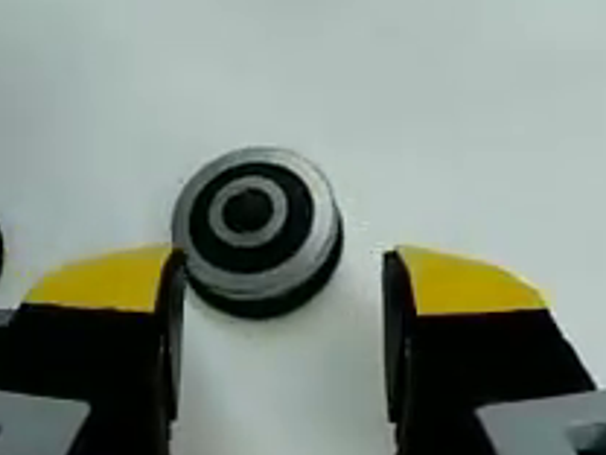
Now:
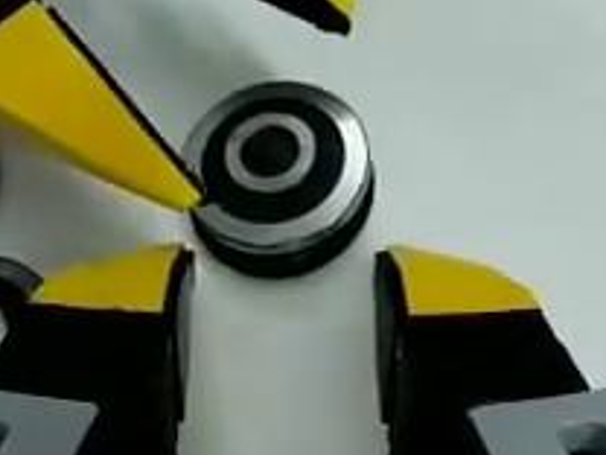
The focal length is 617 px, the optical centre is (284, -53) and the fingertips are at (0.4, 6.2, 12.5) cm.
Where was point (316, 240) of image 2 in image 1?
[292, 286]
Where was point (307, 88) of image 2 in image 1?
[281, 152]
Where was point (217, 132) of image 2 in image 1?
[201, 195]
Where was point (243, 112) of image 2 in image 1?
[224, 176]
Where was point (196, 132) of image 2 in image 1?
[183, 196]
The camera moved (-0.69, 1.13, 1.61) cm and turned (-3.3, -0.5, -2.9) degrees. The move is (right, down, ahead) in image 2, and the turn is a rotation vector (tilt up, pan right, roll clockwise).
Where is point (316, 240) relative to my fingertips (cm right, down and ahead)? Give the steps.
Same point in image 1: (292, 286)
Lens distortion: significant, but it mostly cancels in the depth
Without the rotation = (292, 286) rotated by (3.3, 0.5, 2.9) degrees = (281, 241)
Disparity in x = 281 - 316 = -35 px
Pixels from centre = 281 - 284 = -3 px
Depth = (focal length * move right - pixels from centre * move ahead) / disparity = (617 * (-0.69) - (-3) * 1.61) / (-35) = (-425.73 - (-4.83)) / (-35) = -420.9 / (-35) = 12.0 cm
Right of the camera: about 0.7 cm
Down from the camera: about 6.2 cm
Offset = (right, down, depth) - fingertips = (0.7, 6.2, 12.0) - (0.4, 6.2, 12.5) = (0.3, 0.0, -0.5) cm
Between the fingers? yes
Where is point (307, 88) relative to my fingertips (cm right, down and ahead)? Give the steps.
Same point in image 1: (281, 152)
Lens distortion: small
Without the rotation = (281, 152) rotated by (3.3, 0.5, 2.9) degrees = (277, 113)
Disparity in x = 277 - 307 = -30 px
Pixels from centre = 277 - 284 = -7 px
Depth = (focal length * move right - pixels from centre * move ahead) / disparity = (617 * (-0.69) - (-7) * 1.61) / (-30) = (-425.73 - (-11.27)) / (-30) = -414.46 / (-30) = 13.8 cm
Right of the camera = (x - centre x) * depth / focal length = (307 - 284) * 13.8 / 617 = 0.5 cm
Down from the camera = (y - centre y) * depth / focal length = (88 - (-53)) * 13.8 / 617 = 3.2 cm
Offset = (right, down, depth) - fingertips = (0.5, 3.2, 13.8) - (0.4, 6.2, 12.5) = (0.1, -3.0, 1.3) cm
Between the fingers? no
